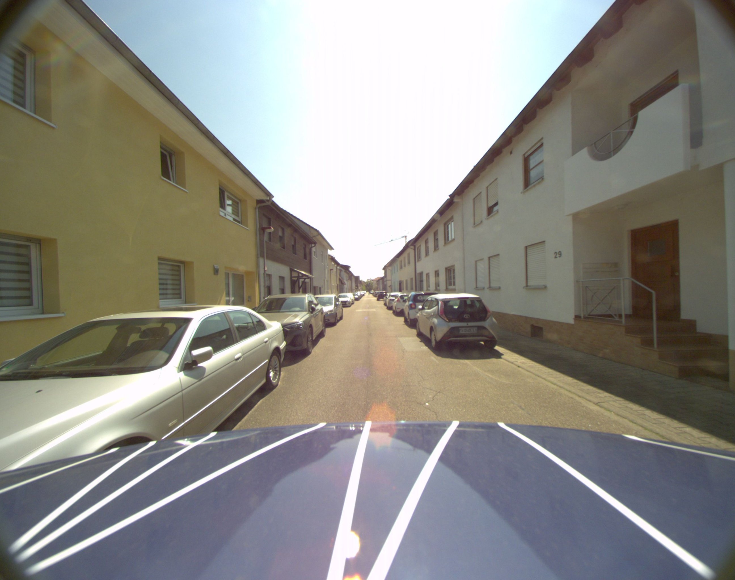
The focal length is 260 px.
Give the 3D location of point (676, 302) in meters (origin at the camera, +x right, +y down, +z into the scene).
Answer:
(6.12, 0.20, 5.14)

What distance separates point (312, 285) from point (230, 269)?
13211mm

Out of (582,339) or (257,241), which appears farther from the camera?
(257,241)

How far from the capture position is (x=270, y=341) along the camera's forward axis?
14.4 ft

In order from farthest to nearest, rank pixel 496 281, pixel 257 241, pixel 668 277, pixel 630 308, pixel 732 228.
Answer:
1. pixel 257 241
2. pixel 496 281
3. pixel 630 308
4. pixel 668 277
5. pixel 732 228

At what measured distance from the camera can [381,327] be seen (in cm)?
1186

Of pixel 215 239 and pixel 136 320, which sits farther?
pixel 215 239

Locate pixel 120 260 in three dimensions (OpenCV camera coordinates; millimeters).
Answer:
(-4745, -614, 4935)

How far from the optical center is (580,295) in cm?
600

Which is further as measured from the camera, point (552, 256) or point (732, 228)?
point (552, 256)

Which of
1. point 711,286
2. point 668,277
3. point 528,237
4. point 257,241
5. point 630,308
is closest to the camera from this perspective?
point 711,286

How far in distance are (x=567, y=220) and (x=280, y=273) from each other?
12.6m

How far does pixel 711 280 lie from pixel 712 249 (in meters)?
0.53

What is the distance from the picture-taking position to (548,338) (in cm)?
693

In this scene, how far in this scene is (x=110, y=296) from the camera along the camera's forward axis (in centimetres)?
471

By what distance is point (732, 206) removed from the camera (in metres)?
3.39

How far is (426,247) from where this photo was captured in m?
21.5

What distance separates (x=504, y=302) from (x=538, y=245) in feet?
8.44

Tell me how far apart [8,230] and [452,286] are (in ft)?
49.8

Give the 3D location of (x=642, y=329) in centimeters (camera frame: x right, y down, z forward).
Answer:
(606, 82, 573)

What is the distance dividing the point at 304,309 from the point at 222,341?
411 cm

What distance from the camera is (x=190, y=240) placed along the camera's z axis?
691 centimetres

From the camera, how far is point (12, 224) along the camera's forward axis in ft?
11.3
